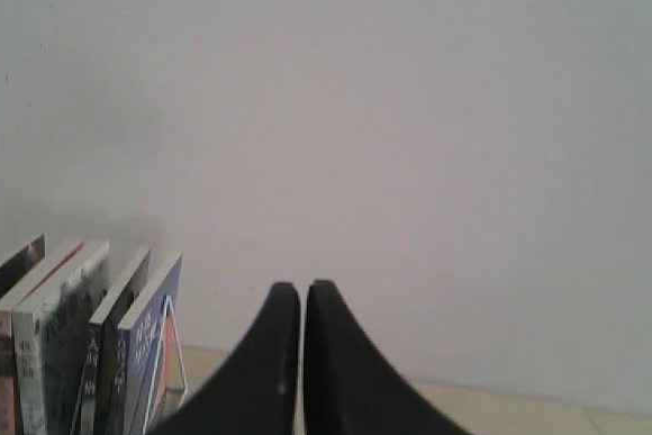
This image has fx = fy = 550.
Compared with the fingertips, the blue book at (143, 369) sits off to the side by 14.0cm to the left.
In the wrist camera image, the vertical offset of the blue book at (143, 369) from the gripper's pointing line is 26.0cm down.
Relative to the camera, the blue book at (143, 369) sits at a depth of 48.9cm.
